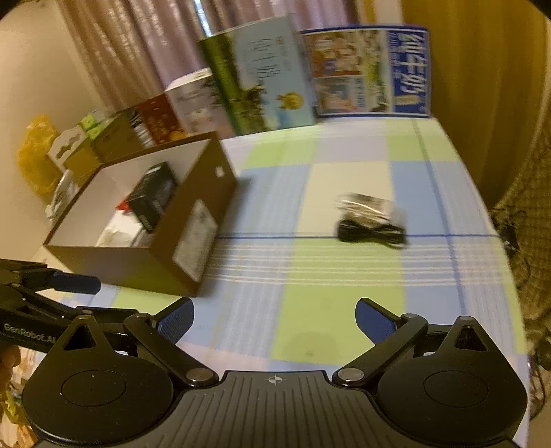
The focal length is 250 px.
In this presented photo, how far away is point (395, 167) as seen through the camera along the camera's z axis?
0.414 metres

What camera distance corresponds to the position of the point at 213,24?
1.028 m

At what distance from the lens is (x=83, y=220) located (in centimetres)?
46.8

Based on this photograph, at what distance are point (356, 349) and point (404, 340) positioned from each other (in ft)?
0.676

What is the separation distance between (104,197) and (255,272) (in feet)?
1.474

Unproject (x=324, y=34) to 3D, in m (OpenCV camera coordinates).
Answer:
(0.105, -0.433, 0.412)

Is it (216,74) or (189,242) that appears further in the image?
(216,74)

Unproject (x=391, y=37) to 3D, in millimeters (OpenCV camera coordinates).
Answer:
(242, -419, 371)

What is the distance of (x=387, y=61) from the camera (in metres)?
0.421

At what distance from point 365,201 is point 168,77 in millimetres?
1619

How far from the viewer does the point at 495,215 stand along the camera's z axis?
1.846 ft

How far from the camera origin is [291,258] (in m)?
0.353

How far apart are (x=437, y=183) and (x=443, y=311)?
9.03 inches

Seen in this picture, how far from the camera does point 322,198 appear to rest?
41.1 cm

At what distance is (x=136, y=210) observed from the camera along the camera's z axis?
399 millimetres

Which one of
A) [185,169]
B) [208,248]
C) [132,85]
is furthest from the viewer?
[132,85]

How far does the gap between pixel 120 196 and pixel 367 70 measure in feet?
2.199

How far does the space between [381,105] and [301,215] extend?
1.197ft

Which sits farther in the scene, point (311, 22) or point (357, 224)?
point (311, 22)

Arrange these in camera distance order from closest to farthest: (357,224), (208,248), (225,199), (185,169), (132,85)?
1. (357,224)
2. (208,248)
3. (225,199)
4. (185,169)
5. (132,85)

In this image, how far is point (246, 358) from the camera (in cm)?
27.6

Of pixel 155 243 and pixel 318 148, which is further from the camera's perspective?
pixel 318 148

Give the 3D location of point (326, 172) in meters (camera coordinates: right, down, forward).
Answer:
(0.093, -0.119, 0.450)
